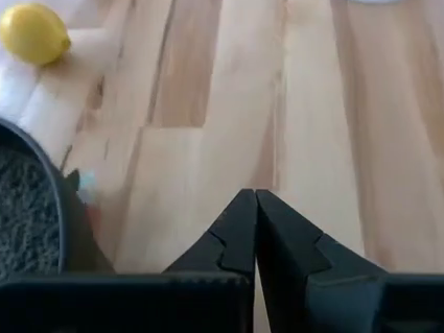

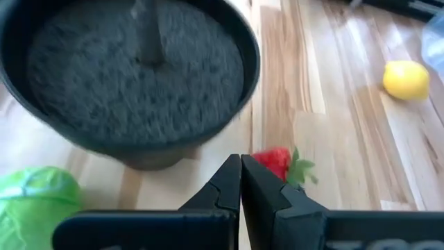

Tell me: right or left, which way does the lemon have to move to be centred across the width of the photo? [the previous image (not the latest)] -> right
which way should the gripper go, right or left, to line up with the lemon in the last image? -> right
